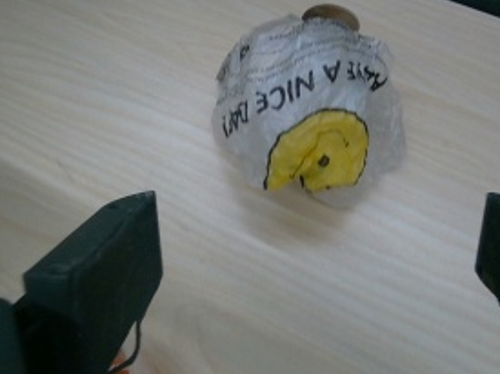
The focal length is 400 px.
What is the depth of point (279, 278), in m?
0.227
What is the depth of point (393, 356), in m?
0.209
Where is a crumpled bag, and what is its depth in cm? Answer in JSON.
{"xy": [311, 111], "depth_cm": 20.5}
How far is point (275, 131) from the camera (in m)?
0.208
